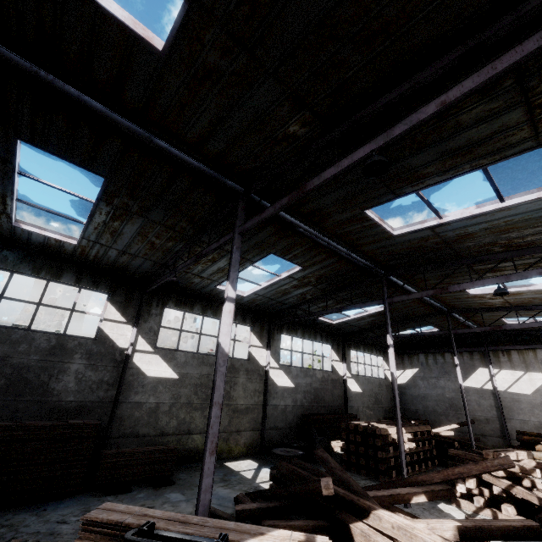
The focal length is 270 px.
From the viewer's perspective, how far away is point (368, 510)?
5102 mm

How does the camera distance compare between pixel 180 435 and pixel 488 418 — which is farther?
pixel 488 418

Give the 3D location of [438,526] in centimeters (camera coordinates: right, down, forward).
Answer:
(325, 496, 526)

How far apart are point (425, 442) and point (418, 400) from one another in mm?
10923

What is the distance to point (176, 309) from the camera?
45.9 feet

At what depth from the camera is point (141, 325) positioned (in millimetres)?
12625

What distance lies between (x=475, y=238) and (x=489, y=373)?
1816 cm

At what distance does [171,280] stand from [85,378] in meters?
5.46

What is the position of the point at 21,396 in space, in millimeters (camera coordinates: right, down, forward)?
(-8729, 4401, 9484)

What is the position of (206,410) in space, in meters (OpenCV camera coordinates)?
(-3.25, 6.99, 13.60)

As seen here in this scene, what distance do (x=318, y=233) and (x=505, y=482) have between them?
10314 mm

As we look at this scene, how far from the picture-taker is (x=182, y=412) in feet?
42.1

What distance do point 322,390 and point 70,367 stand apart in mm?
15272

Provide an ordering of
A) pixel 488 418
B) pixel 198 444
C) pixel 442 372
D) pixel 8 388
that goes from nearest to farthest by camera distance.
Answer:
1. pixel 8 388
2. pixel 198 444
3. pixel 488 418
4. pixel 442 372

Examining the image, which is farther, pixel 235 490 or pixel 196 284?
pixel 196 284

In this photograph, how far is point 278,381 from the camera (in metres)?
17.0

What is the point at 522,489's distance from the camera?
334 inches

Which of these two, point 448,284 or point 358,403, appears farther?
point 358,403

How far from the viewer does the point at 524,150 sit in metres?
5.40

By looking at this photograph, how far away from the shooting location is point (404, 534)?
4680 mm

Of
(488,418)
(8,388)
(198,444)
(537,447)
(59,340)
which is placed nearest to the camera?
(8,388)

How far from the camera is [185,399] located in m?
13.1

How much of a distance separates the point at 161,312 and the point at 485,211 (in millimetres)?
13276
